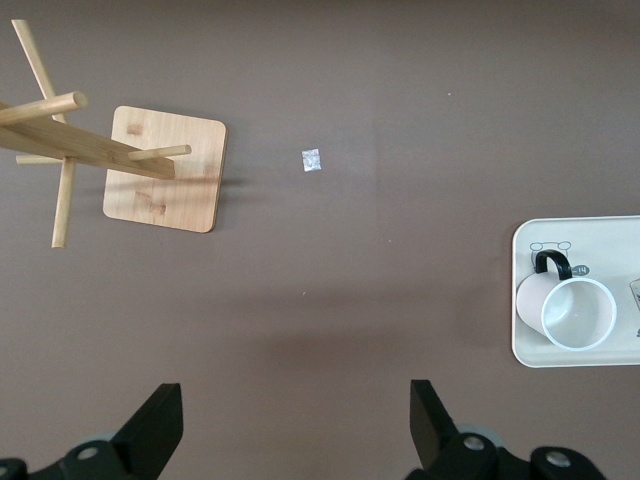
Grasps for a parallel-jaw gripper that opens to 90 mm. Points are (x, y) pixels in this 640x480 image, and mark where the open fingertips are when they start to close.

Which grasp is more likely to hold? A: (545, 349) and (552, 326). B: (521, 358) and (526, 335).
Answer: A

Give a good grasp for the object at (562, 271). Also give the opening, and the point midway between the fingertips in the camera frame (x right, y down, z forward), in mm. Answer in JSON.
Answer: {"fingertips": [[570, 298], [608, 278]], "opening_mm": 58, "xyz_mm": [366, 61, 528]}

